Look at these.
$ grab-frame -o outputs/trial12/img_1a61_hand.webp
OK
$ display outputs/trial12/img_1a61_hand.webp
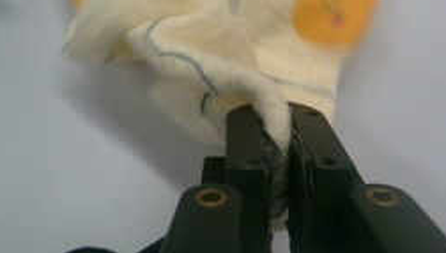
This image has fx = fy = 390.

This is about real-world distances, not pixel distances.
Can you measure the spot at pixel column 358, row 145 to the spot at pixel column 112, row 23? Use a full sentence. The spot at pixel column 358, row 145 and the spot at pixel column 112, row 23 sit about 10.9 cm from each other.
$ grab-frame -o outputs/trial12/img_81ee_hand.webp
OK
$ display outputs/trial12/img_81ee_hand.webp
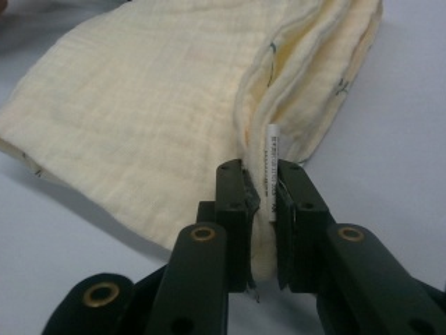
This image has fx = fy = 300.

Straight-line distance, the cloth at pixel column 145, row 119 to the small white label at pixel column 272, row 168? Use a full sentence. The cloth at pixel column 145, row 119 and the small white label at pixel column 272, row 168 are 9.1 cm apart.
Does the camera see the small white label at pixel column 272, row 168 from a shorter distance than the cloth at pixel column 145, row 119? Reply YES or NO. YES.
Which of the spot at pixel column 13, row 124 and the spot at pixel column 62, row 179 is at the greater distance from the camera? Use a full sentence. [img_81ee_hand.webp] Between the spot at pixel column 13, row 124 and the spot at pixel column 62, row 179, the more distant from the lens is the spot at pixel column 13, row 124.
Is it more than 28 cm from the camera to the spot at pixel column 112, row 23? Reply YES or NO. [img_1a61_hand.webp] NO.
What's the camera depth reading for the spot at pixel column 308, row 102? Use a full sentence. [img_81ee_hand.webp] Relative to the camera, the spot at pixel column 308, row 102 sits at a depth of 12.2 cm.
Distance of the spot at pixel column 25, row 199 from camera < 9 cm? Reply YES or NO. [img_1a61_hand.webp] NO.
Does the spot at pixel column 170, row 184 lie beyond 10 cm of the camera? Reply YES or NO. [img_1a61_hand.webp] YES.
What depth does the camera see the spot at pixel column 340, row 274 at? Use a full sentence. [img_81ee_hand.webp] The spot at pixel column 340, row 274 appears at a camera distance of 6.1 cm.
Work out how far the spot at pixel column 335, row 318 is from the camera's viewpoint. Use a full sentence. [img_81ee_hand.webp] The distance between the lens and the spot at pixel column 335, row 318 is 6.4 cm.
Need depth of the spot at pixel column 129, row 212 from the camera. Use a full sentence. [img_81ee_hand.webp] The camera depth at the spot at pixel column 129, row 212 is 12.4 cm.
